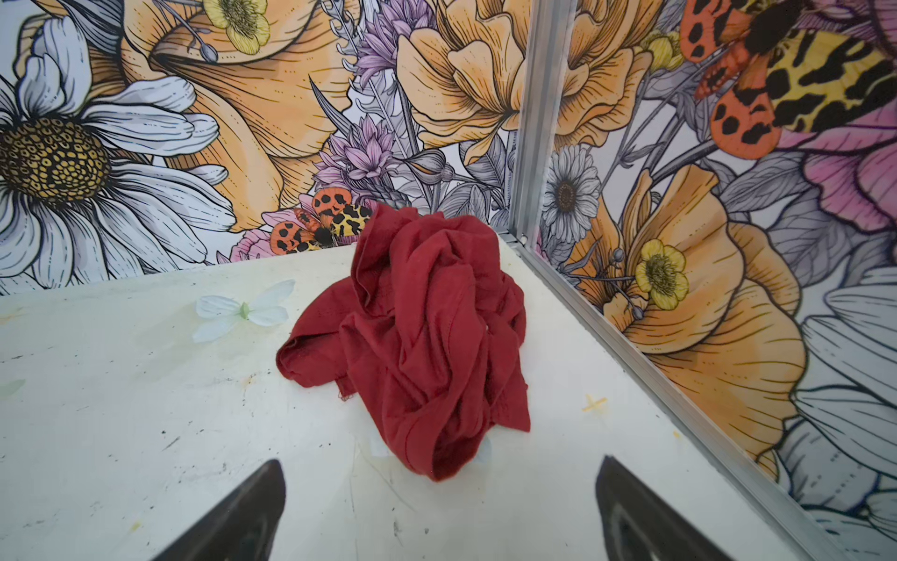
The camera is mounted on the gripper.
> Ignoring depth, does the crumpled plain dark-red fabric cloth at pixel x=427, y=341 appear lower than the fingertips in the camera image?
No.
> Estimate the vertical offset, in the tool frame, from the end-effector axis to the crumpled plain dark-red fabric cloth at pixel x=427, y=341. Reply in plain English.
For the arm to point straight at the crumpled plain dark-red fabric cloth at pixel x=427, y=341, its up/down shift in the gripper's own frame is 2.8 centimeters down.
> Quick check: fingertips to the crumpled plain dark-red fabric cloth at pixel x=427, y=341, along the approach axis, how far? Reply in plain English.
10.7 centimeters.
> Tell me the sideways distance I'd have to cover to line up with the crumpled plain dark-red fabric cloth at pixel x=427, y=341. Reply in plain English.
For the crumpled plain dark-red fabric cloth at pixel x=427, y=341: 0.6 centimeters to the left.
